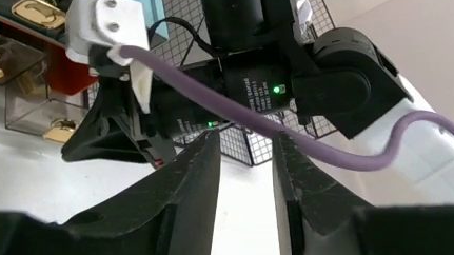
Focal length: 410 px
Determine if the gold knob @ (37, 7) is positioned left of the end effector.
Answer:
Yes
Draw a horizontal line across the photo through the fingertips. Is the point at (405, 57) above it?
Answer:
Yes
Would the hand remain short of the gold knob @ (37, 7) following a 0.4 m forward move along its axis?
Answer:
No
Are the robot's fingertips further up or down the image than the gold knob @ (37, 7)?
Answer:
Down
